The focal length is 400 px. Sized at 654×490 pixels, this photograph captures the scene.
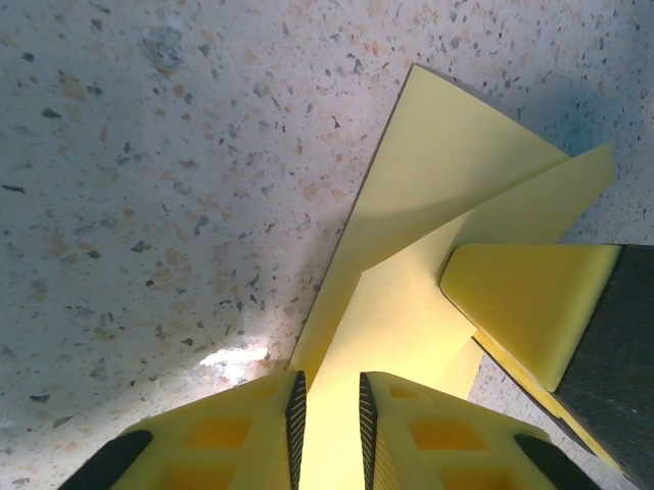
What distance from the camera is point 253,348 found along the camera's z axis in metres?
0.108

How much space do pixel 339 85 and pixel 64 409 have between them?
99mm

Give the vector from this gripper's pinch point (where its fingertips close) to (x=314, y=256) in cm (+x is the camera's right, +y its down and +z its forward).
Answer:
(-0.5, -3.1, 1.7)

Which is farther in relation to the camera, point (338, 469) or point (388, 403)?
point (338, 469)

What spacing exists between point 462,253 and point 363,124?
46 mm

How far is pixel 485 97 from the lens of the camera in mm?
130

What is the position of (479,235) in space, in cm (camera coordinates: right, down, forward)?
(4.6, -0.3, 12.0)

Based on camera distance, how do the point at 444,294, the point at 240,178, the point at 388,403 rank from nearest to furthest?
the point at 388,403 < the point at 240,178 < the point at 444,294

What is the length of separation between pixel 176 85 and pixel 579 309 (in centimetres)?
9.7

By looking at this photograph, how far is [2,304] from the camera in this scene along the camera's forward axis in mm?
75

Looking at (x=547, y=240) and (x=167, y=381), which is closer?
(x=167, y=381)

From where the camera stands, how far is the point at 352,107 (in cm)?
10.5

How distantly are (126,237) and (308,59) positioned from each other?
5.8cm

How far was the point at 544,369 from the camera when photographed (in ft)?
0.278

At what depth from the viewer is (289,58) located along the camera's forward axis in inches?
3.64

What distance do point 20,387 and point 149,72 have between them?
0.069 meters

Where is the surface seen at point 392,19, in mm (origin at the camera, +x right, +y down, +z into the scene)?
(17, -59, 104)

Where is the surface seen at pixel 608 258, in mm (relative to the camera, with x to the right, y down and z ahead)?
(59, 3, 83)

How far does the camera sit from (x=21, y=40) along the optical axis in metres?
0.067

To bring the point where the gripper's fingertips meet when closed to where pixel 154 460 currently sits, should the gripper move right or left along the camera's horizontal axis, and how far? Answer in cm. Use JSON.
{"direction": "left", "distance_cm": 2.6}

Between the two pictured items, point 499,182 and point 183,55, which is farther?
point 499,182

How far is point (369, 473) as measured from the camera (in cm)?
7.5

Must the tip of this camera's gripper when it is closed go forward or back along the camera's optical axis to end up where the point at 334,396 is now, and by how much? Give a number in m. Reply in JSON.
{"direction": "forward", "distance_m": 0.025}

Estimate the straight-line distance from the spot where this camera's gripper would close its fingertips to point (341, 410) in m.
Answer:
0.033

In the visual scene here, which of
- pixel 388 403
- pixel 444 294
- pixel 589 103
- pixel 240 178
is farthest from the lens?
pixel 589 103

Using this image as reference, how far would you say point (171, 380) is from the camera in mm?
97
